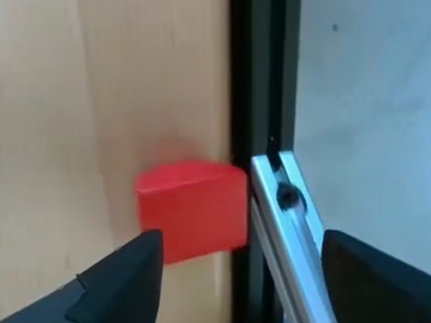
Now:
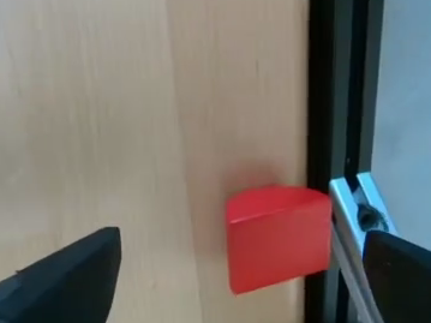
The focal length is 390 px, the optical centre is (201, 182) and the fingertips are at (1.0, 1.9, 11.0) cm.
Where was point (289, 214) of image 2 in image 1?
[206, 188]
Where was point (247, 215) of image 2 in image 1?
[160, 186]
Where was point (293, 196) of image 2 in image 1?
[209, 170]
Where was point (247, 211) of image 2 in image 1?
[160, 183]
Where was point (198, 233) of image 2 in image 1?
[114, 206]
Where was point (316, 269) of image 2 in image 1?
[235, 244]
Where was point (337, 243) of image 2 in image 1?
[259, 220]
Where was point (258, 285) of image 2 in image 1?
[176, 258]
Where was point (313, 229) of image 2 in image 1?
[231, 204]
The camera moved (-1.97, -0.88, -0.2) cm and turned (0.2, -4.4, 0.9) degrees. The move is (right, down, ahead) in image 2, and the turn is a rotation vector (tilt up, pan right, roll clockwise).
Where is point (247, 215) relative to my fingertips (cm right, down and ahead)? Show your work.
Match in image 1: (160, 186)
Lens distortion: small
With the camera's turn undone = (160, 186) rotated by (-0.2, 4.4, -0.9) degrees = (190, 188)
Parallax in x = 190 − 247 = -57 px
Pixels from centre = 190 − 201 = -11 px
Depth = (focal length × move right − pixels from centre × move ahead) ÷ parallax = (390 × (-1.97) − (-11) × (-0.2)) ÷ (-57) = (-768.3 − 2.2) ÷ (-57) = -770.5 ÷ (-57) = 13.5 cm
Right of the camera = (x − centre x) × depth ÷ focal length = (247 − 201) × 13.5 ÷ 390 = 1.6 cm
Down from the camera = (y − centre y) × depth ÷ focal length = (215 − 182) × 13.5 ÷ 390 = 1.1 cm
Offset = (right, down, depth) − fingertips = (1.6, 1.1, 13.5) − (1.0, 1.9, 11.0) = (0.6, -0.8, 2.5) cm
Is that point where the fingertips would close? no
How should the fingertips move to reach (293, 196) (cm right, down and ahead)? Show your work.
Match in image 1: (209, 170)
Lens distortion: small
With the camera's turn undone = (209, 170) rotated by (-0.2, 4.4, -0.9) degrees = (239, 171)
Parallax in x = 239 − 293 = -54 px
Pixels from centre = 239 − 201 = 38 px
Depth = (focal length × move right − pixels from centre × move ahead) ÷ parallax = (390 × (-1.97) − 38 × (-0.2)) ÷ (-54) = (-768.3 − (-7.6)) ÷ (-54) = -760.7 ÷ (-54) = 14.1 cm
Right of the camera = (x − centre x) × depth ÷ focal length = (293 − 201) × 14.1 ÷ 390 = 3.3 cm
Down from the camera = (y − centre y) × depth ÷ focal length = (196 − 182) × 14.1 ÷ 390 = 0.5 cm
Offset = (right, down, depth) − fingertips = (3.3, 0.5, 14.1) − (1.0, 1.9, 11.0) = (2.3, -1.4, 3.1) cm
Is that point where the fingertips would close? no
